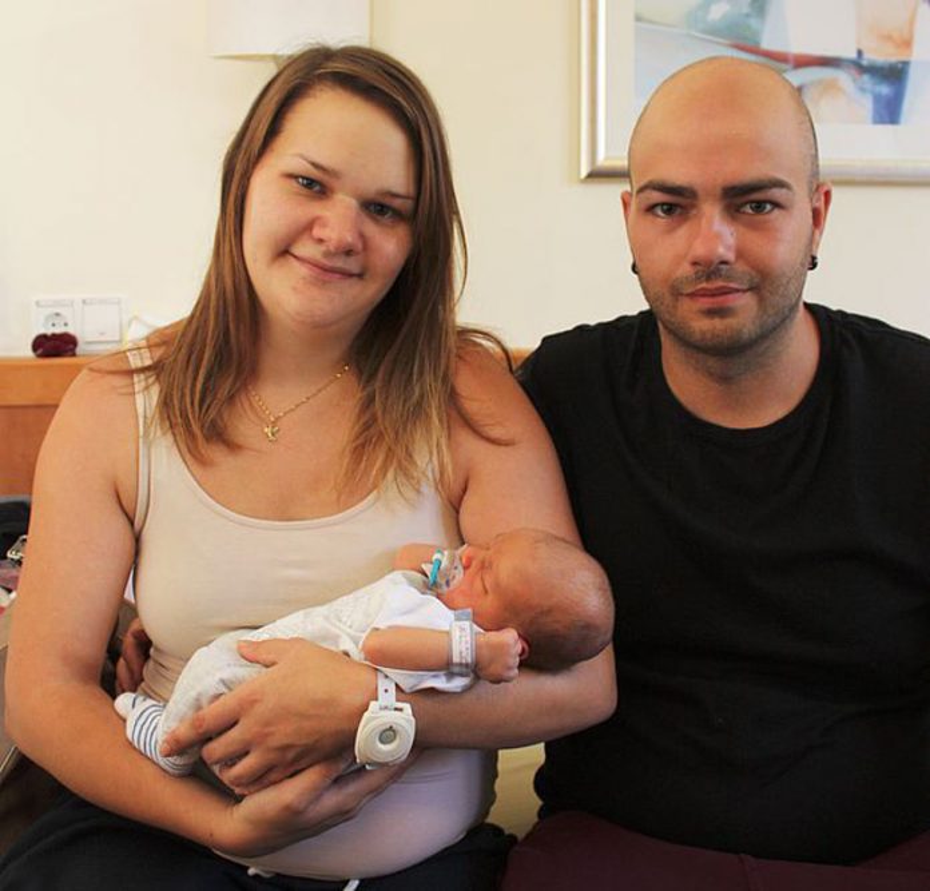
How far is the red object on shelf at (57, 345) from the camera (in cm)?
223.2
